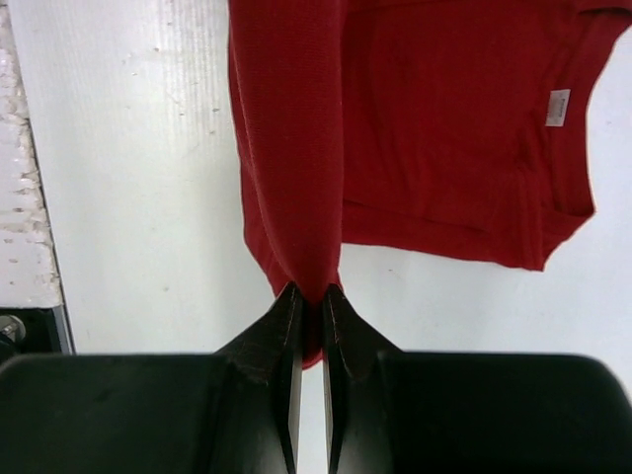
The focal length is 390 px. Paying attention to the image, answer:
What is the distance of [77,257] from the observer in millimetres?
334

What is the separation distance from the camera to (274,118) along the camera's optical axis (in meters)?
0.129

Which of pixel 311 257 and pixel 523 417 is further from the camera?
pixel 311 257

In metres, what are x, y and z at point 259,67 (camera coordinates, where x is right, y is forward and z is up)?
(-0.017, 0.126, 0.054)

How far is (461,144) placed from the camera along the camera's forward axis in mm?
301

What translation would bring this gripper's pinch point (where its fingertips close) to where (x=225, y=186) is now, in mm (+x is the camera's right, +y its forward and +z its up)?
(-70, 166, 61)

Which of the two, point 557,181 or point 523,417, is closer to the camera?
point 523,417

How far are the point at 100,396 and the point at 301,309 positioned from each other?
0.096 m

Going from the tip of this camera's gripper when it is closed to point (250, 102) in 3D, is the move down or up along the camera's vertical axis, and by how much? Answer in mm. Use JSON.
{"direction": "up", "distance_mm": 65}

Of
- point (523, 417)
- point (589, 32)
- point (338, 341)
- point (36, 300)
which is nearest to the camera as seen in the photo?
point (523, 417)

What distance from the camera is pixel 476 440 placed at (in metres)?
0.029

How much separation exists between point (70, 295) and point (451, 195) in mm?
340

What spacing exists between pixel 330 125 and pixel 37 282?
1.082 ft

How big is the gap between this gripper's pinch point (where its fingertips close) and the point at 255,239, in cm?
18.3

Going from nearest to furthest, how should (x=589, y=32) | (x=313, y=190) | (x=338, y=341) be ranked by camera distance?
(x=338, y=341) < (x=313, y=190) < (x=589, y=32)

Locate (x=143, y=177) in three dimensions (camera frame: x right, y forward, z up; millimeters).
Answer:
(-137, 314, 47)

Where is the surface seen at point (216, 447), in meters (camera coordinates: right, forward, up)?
(-0.010, 0.040, -0.022)

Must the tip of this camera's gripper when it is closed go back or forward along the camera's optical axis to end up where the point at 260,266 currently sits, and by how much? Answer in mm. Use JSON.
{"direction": "forward", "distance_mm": 184}

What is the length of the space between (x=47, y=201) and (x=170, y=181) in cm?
10.7

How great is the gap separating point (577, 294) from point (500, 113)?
17.5 cm

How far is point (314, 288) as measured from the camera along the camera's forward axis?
135 millimetres

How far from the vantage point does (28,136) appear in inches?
11.99

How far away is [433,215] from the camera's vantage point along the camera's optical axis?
31.7 centimetres

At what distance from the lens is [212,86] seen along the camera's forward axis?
29.4 centimetres

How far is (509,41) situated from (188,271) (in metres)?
0.308

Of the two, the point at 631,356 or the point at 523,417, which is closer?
the point at 523,417

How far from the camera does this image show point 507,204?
31.4 cm
